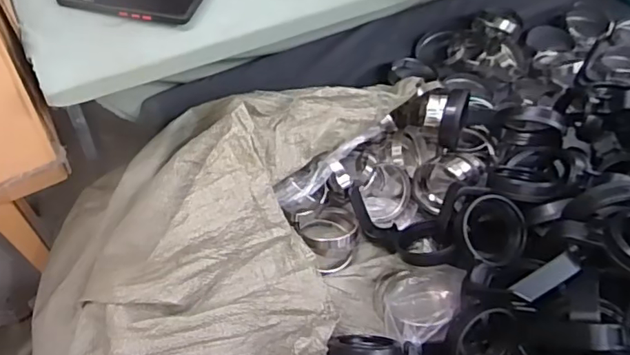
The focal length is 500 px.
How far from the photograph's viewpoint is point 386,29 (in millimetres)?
848

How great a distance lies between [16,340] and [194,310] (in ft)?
1.715

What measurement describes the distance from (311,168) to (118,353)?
299 mm

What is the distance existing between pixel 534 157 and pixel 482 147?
7.7cm

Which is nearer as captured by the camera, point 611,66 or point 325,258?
point 325,258

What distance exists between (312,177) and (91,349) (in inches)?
12.53

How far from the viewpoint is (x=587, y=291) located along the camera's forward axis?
19.75 inches

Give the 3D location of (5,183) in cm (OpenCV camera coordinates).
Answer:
(-34.6, 0.5, 50.8)

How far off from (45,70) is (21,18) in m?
0.089

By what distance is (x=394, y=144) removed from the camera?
0.654 m

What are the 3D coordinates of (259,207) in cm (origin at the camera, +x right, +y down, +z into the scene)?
(-6.1, 3.2, 52.9)

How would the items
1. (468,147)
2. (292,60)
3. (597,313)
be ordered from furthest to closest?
(292,60), (468,147), (597,313)

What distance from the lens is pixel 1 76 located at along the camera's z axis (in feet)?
1.529

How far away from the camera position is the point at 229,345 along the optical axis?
1.646 feet

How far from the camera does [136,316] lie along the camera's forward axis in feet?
1.584

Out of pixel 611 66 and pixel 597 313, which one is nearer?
pixel 597 313

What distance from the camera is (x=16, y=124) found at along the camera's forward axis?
491 mm

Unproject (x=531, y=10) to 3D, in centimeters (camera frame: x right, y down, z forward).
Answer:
(31.7, -25.1, 88.5)

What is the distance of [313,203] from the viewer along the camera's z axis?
0.605 m

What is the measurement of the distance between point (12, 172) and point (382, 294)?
432 mm

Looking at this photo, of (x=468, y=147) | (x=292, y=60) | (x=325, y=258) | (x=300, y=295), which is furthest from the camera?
(x=292, y=60)

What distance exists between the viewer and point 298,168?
1.949 ft

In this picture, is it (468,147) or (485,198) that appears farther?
(468,147)
